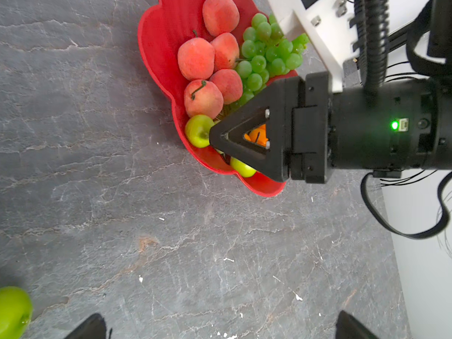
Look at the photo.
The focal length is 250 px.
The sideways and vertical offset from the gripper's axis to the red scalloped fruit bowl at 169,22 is 5.3 cm to the left and 11.0 cm up.
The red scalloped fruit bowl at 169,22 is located 26.4 cm from the end effector's fingertips.
